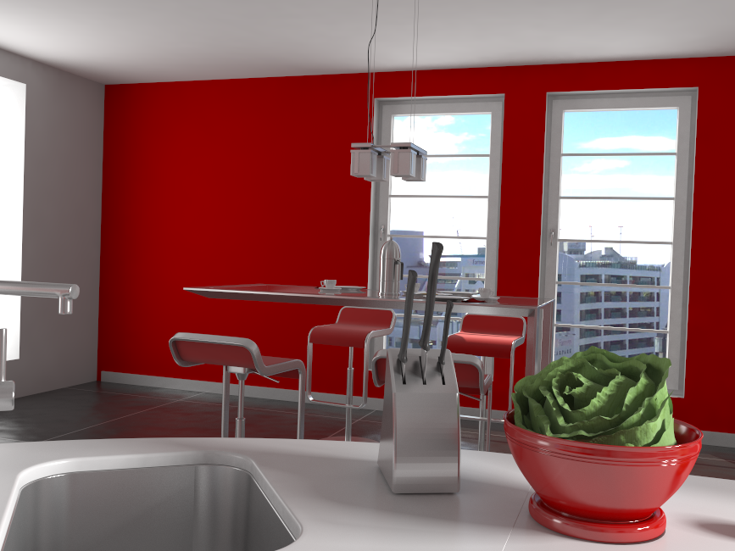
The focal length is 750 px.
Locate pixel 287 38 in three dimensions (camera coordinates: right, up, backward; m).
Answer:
(-0.53, 1.56, -4.96)

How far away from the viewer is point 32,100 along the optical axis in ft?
19.1

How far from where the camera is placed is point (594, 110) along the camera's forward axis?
5365mm

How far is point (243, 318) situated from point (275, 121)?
162 centimetres

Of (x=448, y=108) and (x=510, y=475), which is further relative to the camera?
(x=448, y=108)

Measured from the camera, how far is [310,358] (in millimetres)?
4592

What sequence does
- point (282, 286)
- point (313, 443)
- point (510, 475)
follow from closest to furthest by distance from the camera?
point (510, 475), point (313, 443), point (282, 286)

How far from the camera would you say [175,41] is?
203 inches

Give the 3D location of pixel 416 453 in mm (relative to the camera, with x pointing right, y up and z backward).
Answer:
(64, -232, -977)

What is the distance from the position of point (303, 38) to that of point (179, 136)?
1.87 meters

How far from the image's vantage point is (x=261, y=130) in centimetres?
610

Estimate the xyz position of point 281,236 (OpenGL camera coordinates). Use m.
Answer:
(-0.70, 0.32, -6.06)

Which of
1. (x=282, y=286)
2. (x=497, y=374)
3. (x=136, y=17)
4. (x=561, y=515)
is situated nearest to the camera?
(x=561, y=515)

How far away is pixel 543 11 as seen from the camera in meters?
4.23

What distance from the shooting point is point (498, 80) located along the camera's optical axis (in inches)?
215

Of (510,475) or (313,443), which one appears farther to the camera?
(313,443)

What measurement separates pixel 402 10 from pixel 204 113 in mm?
2511

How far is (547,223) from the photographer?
5.50 metres

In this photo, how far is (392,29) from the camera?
4.67m

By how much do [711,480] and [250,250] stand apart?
17.4 feet

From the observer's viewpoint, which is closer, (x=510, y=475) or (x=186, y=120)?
(x=510, y=475)

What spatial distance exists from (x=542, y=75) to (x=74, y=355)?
4.40 meters

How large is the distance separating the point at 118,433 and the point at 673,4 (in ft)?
13.6
